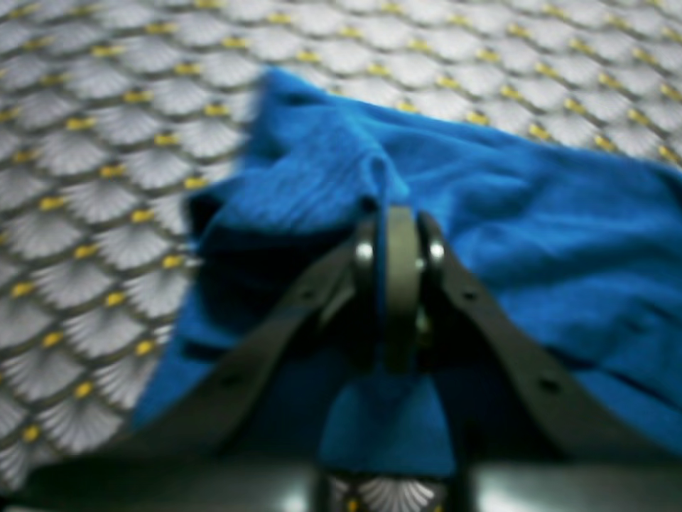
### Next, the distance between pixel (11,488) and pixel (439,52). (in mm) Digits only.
287

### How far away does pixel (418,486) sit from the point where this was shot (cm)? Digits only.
16.9

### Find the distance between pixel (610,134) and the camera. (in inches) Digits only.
7.8

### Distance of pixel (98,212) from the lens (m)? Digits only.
0.196

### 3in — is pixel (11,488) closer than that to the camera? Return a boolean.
False

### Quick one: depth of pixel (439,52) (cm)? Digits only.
21.1

